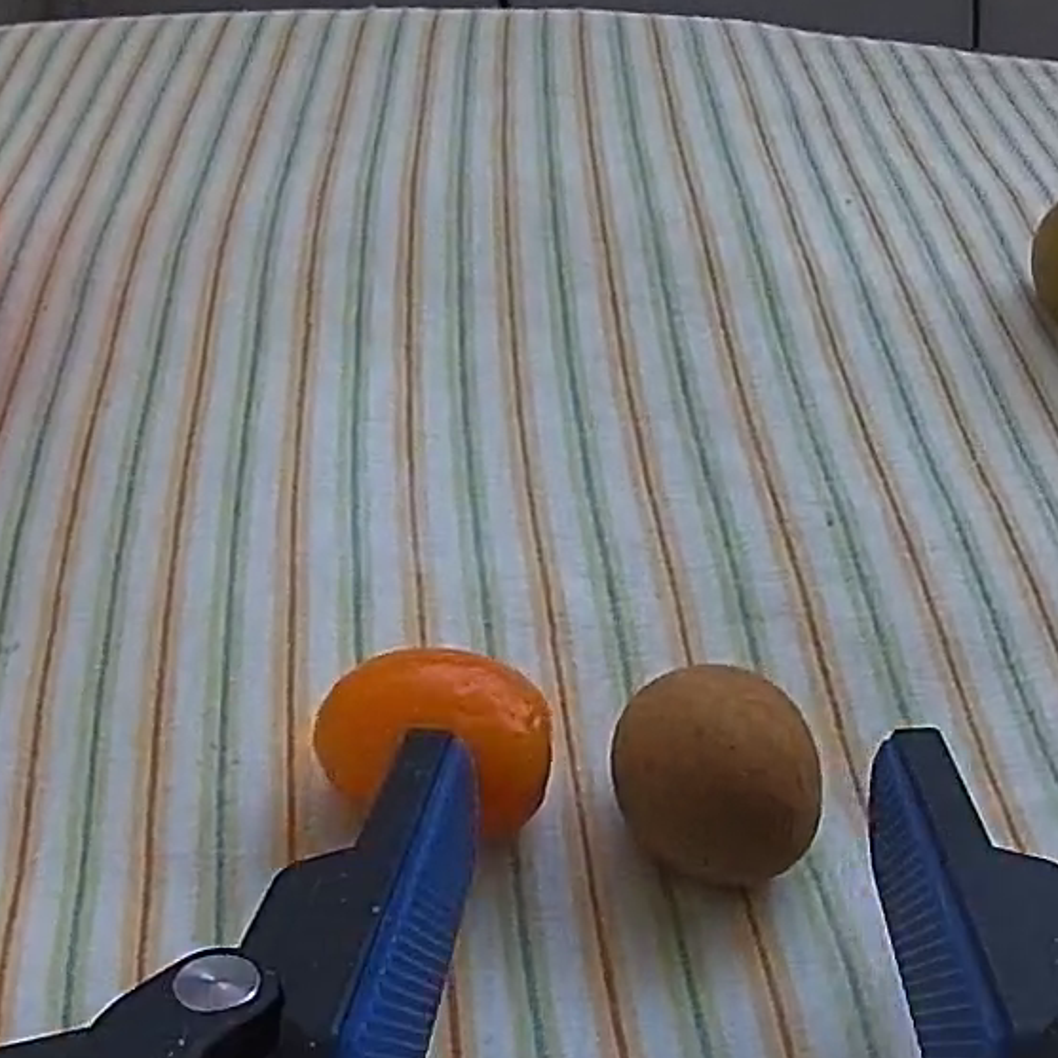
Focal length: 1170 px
[request] Which way across the photo must the brown fruit at (713, 753) be dragged so that it reaches the small orange fruit at (460, 692)? Answer right or left.
[reply] left
[request] Would the brown fruit at (713, 753) be narrow enough for fingers opened to 0.4 inches? (Y/N)
[reply] N
